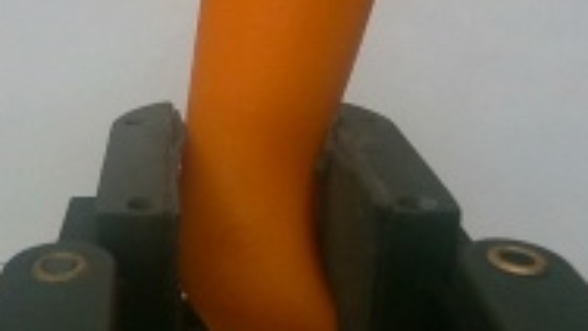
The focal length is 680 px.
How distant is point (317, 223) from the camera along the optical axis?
0.320 ft

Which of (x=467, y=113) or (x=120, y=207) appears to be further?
(x=467, y=113)

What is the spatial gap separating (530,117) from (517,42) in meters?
0.052

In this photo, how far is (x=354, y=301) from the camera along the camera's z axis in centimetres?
8.8

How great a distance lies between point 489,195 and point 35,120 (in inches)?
7.62

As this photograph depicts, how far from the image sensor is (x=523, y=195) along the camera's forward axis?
241mm

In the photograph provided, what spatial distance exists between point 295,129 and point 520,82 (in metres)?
0.219

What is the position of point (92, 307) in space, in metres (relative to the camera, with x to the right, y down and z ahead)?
(-0.019, 0.014, 0.064)

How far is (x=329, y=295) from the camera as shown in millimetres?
97

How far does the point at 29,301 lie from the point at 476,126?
22.7 cm

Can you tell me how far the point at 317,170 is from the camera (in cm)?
9.6

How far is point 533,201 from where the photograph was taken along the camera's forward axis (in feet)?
0.781

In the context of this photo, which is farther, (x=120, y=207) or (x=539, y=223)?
(x=539, y=223)

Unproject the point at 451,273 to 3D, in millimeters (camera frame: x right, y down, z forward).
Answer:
(17, 12, 79)

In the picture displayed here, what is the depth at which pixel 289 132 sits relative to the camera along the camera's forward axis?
9.0 centimetres

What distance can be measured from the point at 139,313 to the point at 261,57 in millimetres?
35

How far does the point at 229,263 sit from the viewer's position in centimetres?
9.4

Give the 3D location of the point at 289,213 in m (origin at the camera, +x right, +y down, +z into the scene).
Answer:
(-0.001, 0.007, 0.094)

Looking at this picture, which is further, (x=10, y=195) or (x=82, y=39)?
(x=82, y=39)

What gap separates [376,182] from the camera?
0.083 metres

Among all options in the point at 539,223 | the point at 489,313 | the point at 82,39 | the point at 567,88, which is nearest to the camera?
the point at 489,313

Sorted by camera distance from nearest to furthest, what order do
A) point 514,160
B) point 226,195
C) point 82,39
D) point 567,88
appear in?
point 226,195
point 514,160
point 567,88
point 82,39

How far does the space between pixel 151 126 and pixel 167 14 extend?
0.275 meters
